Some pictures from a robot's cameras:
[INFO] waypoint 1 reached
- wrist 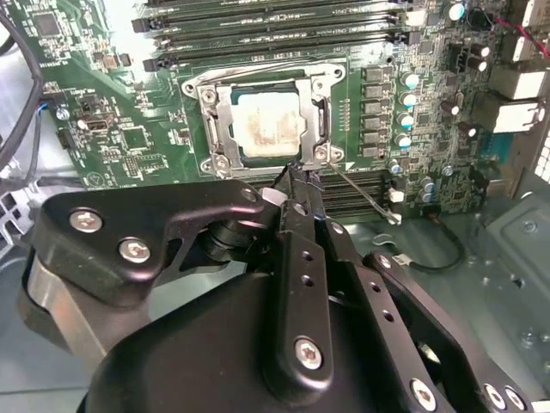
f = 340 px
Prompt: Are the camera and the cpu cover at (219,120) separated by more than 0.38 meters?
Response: No

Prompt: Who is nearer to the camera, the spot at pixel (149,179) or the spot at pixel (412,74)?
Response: When the spot at pixel (149,179) and the spot at pixel (412,74) are compared by distance to the camera, the closer is the spot at pixel (412,74).

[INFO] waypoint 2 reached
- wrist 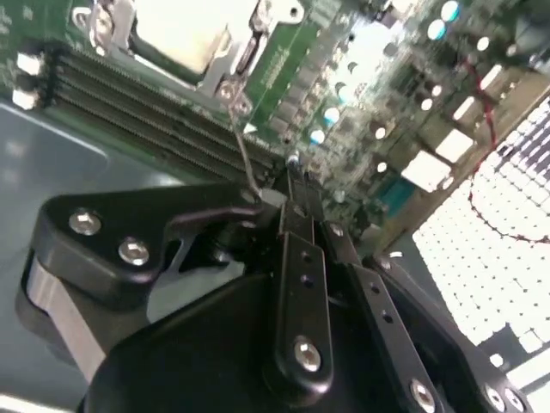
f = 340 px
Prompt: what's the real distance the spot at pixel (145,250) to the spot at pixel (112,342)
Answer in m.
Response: The estimated distance from the spot at pixel (112,342) to the spot at pixel (145,250) is 0.018 meters.

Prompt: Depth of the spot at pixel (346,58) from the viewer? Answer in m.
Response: Looking through the camera, the spot at pixel (346,58) is about 0.181 meters away.

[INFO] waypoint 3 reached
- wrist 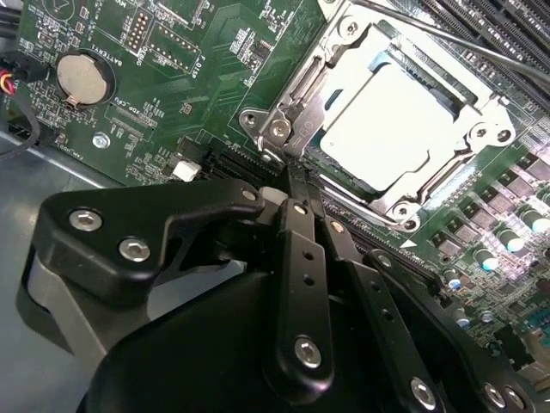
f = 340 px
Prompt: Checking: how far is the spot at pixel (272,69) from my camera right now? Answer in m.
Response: Relative to the camera, the spot at pixel (272,69) sits at a depth of 0.137 meters.

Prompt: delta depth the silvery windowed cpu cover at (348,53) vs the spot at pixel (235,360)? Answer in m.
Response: The depth of the silvery windowed cpu cover at (348,53) exceeds that of the spot at pixel (235,360) by 0.064 meters.

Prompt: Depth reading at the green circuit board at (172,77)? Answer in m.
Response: The distance from the camera to the green circuit board at (172,77) is 0.140 meters.

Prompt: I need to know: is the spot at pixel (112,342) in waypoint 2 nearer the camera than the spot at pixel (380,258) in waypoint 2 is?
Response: Yes

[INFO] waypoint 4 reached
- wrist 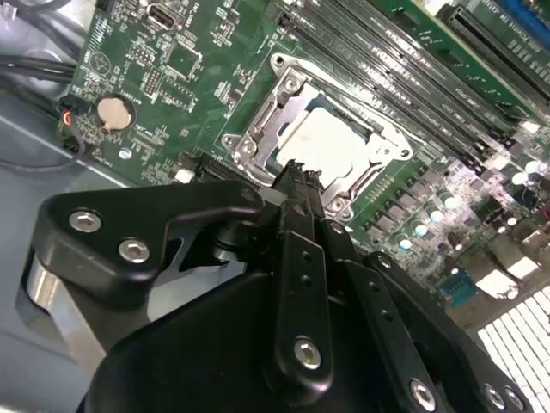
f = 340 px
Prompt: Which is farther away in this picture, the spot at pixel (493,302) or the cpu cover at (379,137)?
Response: Measured from the camera, the farther of the spot at pixel (493,302) and the cpu cover at (379,137) is the spot at pixel (493,302).

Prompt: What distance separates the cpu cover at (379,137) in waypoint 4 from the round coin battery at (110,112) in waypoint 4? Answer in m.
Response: A straight line from the cpu cover at (379,137) in waypoint 4 to the round coin battery at (110,112) in waypoint 4 would be 0.160 meters long.

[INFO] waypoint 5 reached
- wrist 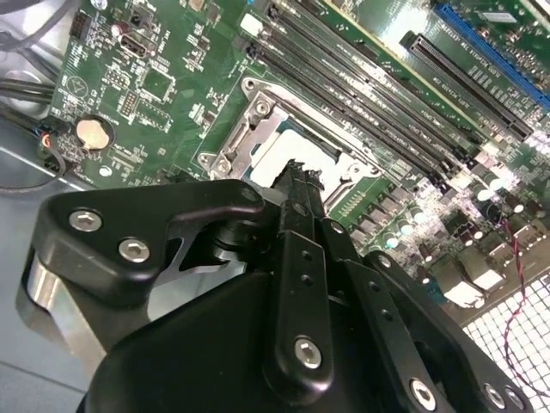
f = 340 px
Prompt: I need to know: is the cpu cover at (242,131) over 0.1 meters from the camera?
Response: Yes

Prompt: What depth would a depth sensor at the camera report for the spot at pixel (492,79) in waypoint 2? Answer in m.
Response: Seen from the camera, the spot at pixel (492,79) in waypoint 2 lies at a depth of 0.171 meters.

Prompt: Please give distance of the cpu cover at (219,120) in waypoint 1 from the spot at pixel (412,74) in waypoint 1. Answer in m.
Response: The spot at pixel (412,74) in waypoint 1 lies at a distance from the cpu cover at (219,120) in waypoint 1 of about 0.123 meters.

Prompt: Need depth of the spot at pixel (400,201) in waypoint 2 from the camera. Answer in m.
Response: The distance between the lens and the spot at pixel (400,201) in waypoint 2 is 0.214 meters.

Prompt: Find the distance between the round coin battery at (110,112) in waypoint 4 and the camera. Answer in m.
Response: Relative to the camera, the round coin battery at (110,112) in waypoint 4 sits at a depth of 0.202 meters.

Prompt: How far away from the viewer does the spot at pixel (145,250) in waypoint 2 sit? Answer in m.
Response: The spot at pixel (145,250) in waypoint 2 lies at roughly 0.071 meters from the camera.

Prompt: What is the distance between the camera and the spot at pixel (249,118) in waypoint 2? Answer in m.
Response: From the look of it, the spot at pixel (249,118) in waypoint 2 is 0.199 meters from the camera.

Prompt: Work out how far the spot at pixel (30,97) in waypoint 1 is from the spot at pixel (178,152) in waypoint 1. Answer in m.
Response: The Euclidean distance from the spot at pixel (30,97) in waypoint 1 to the spot at pixel (178,152) in waypoint 1 measures 0.090 meters.

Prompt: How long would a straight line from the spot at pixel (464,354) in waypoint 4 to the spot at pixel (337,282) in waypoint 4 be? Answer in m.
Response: The distance from the spot at pixel (464,354) in waypoint 4 to the spot at pixel (337,282) in waypoint 4 is 0.036 meters.

